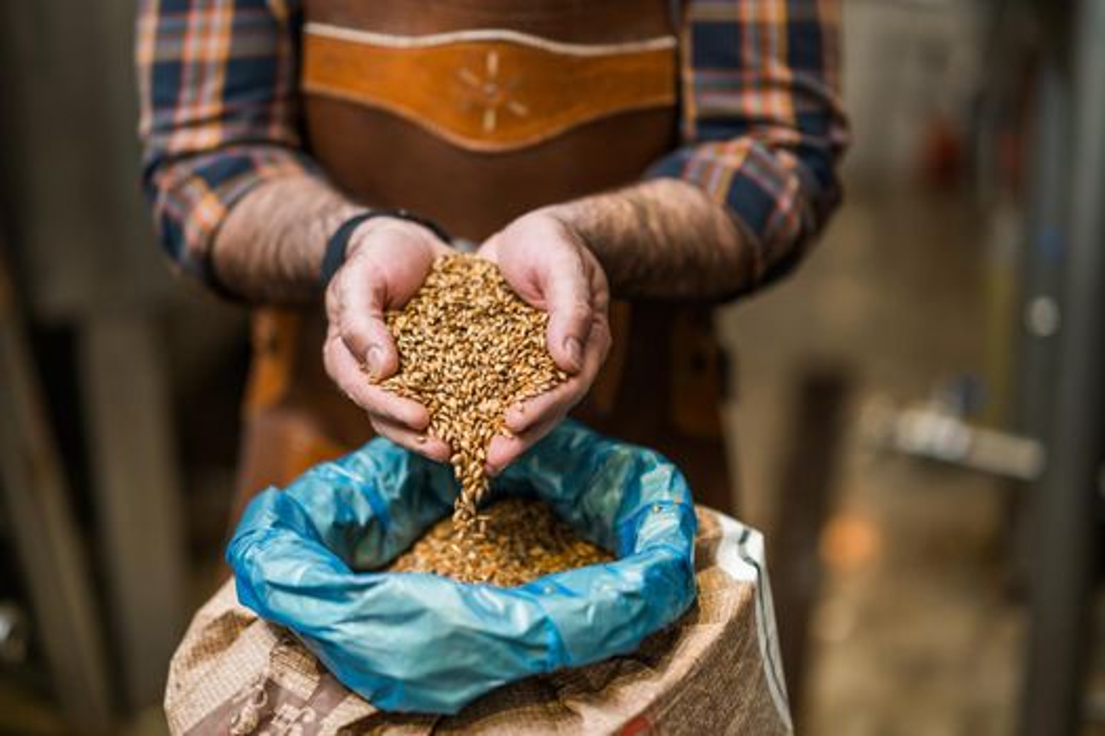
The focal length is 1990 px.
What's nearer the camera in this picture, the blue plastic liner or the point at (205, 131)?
the blue plastic liner
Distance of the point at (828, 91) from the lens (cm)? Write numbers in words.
two hundred centimetres
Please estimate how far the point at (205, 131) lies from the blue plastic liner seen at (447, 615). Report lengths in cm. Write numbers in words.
seventy-three centimetres
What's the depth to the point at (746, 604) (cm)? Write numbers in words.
one hundred fifty-eight centimetres
